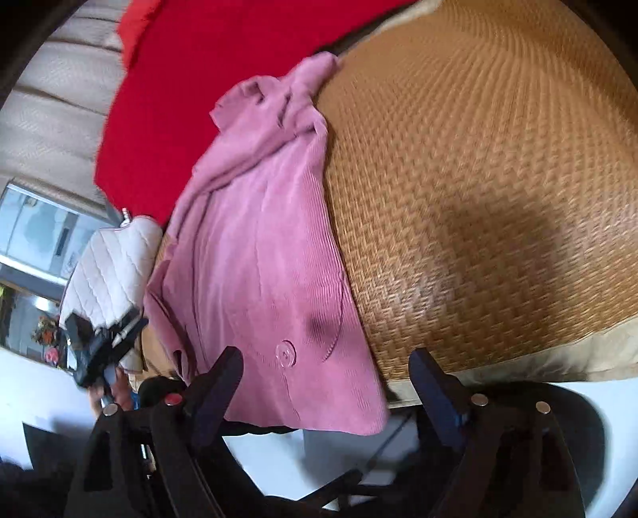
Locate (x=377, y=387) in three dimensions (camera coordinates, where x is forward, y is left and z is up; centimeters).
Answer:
(12.5, -3.0, -6.2)

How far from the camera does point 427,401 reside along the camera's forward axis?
82 millimetres

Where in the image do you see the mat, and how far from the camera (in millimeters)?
(477,192), 109 millimeters

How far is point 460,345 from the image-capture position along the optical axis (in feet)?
0.34

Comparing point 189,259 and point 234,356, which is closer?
point 234,356

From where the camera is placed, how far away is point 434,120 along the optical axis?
0.13 m

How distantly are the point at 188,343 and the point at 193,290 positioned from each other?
0.224 ft

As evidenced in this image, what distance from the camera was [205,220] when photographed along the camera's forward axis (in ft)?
1.05

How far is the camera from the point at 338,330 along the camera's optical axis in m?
0.14

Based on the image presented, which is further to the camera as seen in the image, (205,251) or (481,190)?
(205,251)

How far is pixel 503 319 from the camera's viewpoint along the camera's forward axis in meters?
0.09

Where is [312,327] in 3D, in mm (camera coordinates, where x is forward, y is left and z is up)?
(154, 7, -32)

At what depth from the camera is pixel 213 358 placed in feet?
0.76

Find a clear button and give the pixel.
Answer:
(286, 352)

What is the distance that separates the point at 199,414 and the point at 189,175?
0.63 metres

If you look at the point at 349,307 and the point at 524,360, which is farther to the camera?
the point at 349,307

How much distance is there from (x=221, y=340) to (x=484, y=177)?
255mm

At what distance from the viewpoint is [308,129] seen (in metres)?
0.21

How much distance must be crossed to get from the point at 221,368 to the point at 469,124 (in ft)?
0.64
